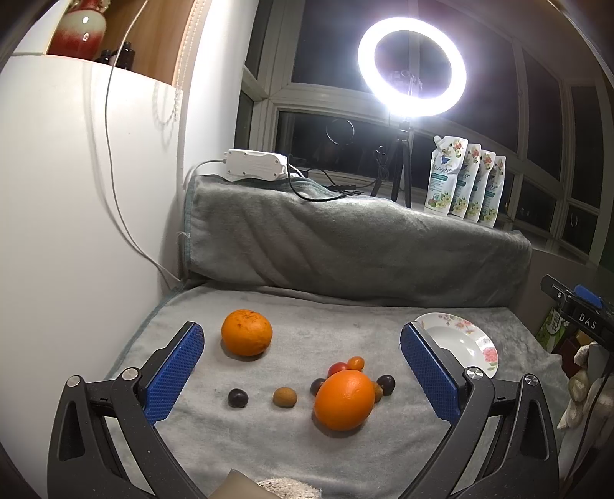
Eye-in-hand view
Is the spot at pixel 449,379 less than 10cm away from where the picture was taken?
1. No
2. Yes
2. Yes
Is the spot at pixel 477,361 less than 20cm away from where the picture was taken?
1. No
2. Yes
1. No
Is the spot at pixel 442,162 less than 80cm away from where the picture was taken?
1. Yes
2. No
1. Yes
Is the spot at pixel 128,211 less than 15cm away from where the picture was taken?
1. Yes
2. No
2. No
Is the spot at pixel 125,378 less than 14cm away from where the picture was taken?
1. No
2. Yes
2. Yes
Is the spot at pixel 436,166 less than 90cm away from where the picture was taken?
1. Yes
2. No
1. Yes
